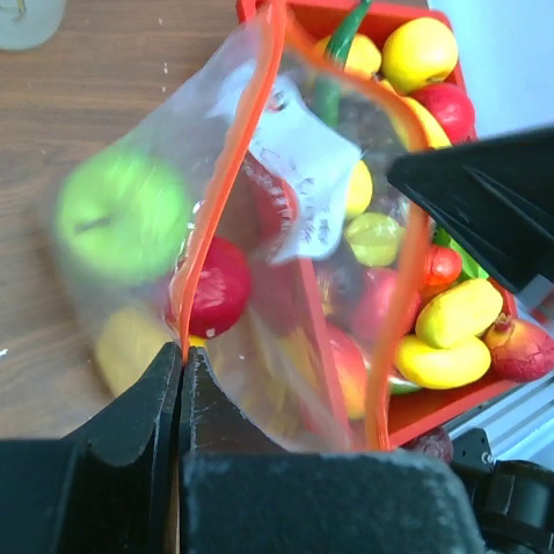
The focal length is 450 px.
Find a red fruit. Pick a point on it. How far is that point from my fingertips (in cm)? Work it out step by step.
Where the fingertips would meet: at (185, 354), depth ≈ 14.8 cm
Red fruit: at (446, 101), depth ≈ 47.6 cm
Ahead = object depth − fingertip depth = 47.6 − 14.8 = 32.8 cm
Right of the fingertips ≈ 26.0 cm
Down from the fingertips ≈ -21.4 cm
Distance = √(ahead² + right² + down²) = √(32.8² + 26.0² + (-21.4)²) = 47.0 cm
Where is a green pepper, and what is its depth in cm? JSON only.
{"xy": [340, 43], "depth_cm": 43.8}
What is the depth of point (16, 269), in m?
0.358
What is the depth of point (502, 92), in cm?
63.9
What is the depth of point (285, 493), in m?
0.033
